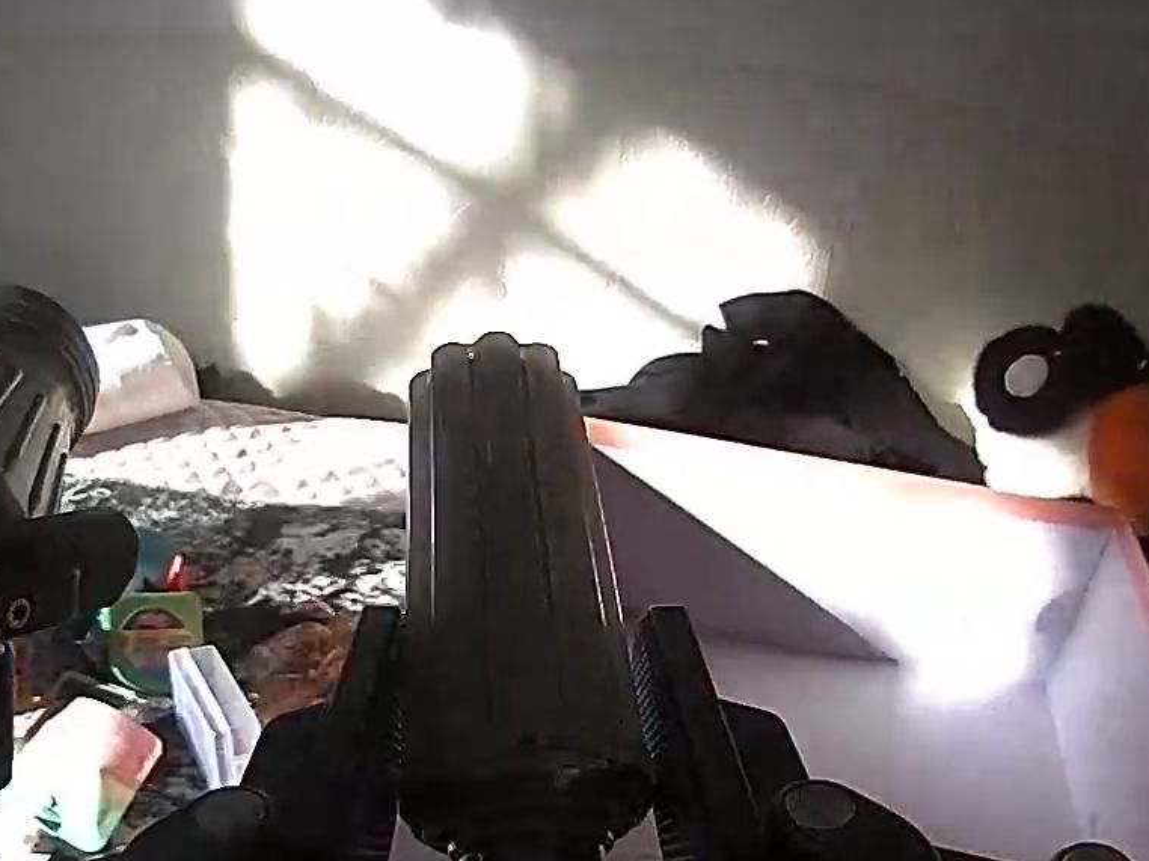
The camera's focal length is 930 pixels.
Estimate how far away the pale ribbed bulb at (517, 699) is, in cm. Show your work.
Physical size ≈ 2.7 cm
Opposite edges: (398, 701), (632, 698)
Apparent size = √((632 − 398)² + (701 − 698)²) = 234 px
Distance = focal length × physical size ÷ apparent size = 930 × 2.7 ÷ 234 = 10.7 cm
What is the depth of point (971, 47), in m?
0.634
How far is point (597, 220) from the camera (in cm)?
75.2
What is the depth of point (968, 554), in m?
0.458
